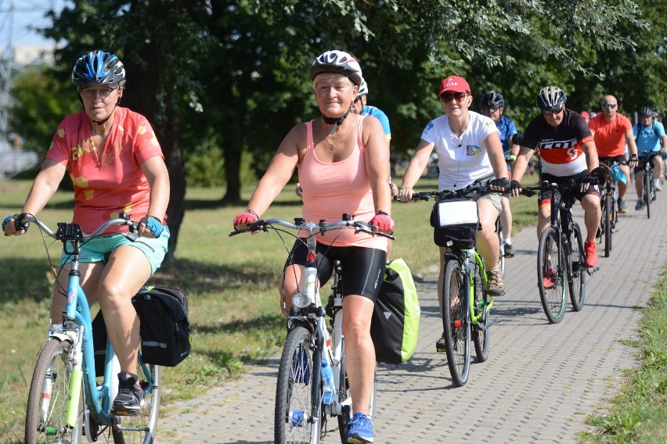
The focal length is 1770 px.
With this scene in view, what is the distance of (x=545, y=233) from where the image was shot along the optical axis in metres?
15.9

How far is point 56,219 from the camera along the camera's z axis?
59.7 m

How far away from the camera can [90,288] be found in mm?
9048

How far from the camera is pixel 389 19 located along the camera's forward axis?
1986 centimetres

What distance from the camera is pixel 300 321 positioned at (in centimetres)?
807

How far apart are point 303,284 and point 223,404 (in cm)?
342

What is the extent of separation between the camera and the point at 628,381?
1165cm

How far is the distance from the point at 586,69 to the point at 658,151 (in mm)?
13487

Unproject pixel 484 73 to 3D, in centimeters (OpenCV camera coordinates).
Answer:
(299, -295, 3499)

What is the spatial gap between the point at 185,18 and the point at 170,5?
526 millimetres

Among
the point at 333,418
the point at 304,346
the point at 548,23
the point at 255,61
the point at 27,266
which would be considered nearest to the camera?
the point at 304,346

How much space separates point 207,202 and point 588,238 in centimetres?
5657

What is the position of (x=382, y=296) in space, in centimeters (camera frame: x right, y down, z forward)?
(25, 39, 916)

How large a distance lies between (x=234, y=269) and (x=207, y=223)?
2478 cm

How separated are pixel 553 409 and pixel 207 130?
5638cm

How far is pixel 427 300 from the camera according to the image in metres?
18.8

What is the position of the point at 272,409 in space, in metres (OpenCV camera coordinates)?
(-0.39, 1.20, 11.30)

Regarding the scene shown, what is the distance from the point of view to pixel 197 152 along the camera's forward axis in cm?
6835

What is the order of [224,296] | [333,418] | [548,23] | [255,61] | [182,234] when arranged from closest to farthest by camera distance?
[333,418], [548,23], [224,296], [182,234], [255,61]

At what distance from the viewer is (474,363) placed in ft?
43.8

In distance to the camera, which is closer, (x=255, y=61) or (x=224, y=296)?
(x=224, y=296)

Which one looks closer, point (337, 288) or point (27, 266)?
point (337, 288)

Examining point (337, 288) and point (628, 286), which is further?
point (628, 286)
